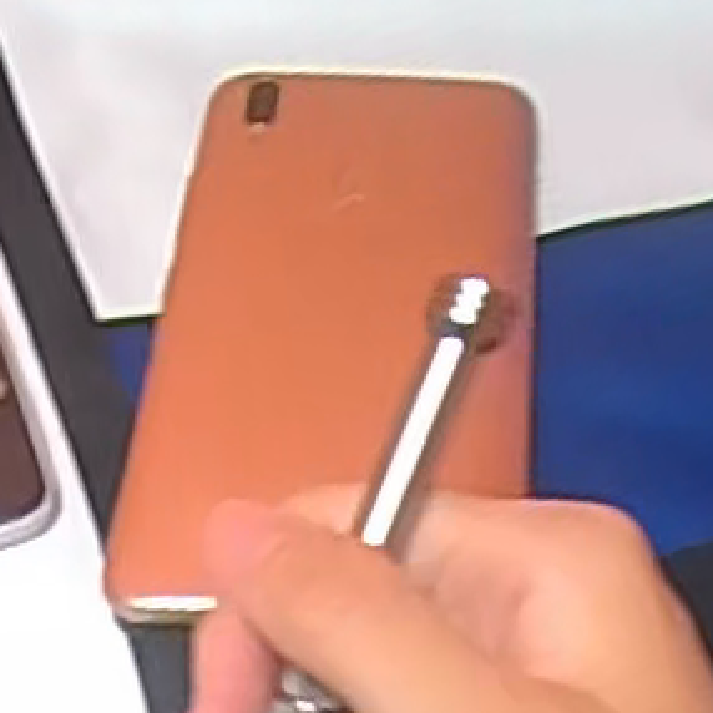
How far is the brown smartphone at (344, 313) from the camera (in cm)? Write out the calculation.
Edges: (213, 90), (210, 608)
True size parallel to the image plane: about 10.4 cm
Apparent size = sqrt((213 - 210)^2 + (608 - 90)^2) = 518 px
Focal length: about 1710 px
Depth = focal length * true size / apparent size = 1710 * 10.4 / 518 = 34.3 cm
